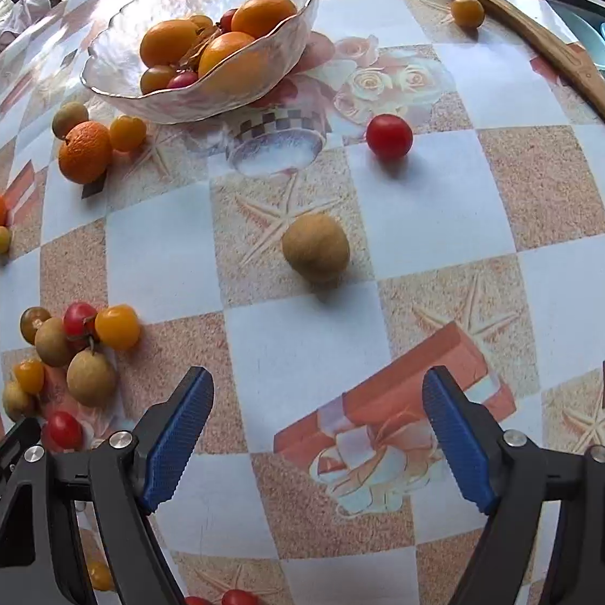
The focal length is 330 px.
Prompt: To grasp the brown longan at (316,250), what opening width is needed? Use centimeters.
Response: My estimate is 2.7 centimeters.

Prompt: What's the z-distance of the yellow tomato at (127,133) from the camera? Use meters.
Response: Depth: 0.143 meters.

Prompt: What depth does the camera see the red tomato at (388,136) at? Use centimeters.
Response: The depth is 12.7 centimeters.

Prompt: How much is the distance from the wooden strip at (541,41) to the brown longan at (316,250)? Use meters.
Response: About 0.193 meters, straight-line.

